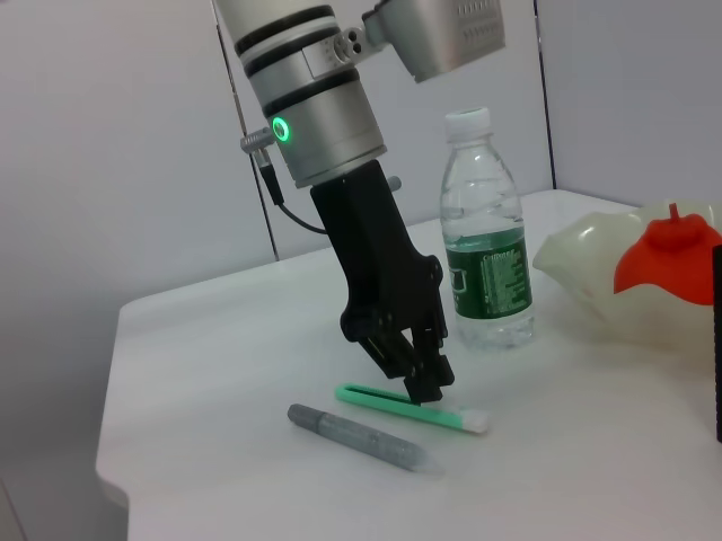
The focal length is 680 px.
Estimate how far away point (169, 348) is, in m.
0.655
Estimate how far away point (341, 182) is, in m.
0.364
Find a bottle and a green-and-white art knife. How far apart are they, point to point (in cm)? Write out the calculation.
Bottle: pixel (485, 237), depth ≈ 48.8 cm
Green-and-white art knife: pixel (408, 407), depth ≈ 44.9 cm
Difference across the image ≈ 12.8 cm
Depth difference = 48.8 - 44.9 = 3.9 cm
Distance = sqrt(difference across the image^2 + depth difference^2) = sqrt(12.8^2 + 3.9^2) = 13.4 cm
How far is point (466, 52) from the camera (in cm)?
33.6
